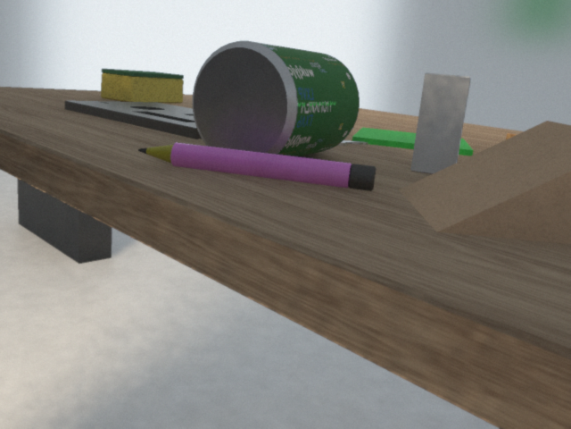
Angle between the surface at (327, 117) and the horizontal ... 83 degrees
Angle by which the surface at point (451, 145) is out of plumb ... 0 degrees
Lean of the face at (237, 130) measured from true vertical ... 0 degrees
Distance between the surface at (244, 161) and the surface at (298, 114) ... 43 mm
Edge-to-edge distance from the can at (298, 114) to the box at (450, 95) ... 45 mm
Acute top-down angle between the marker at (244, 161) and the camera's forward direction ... 80 degrees
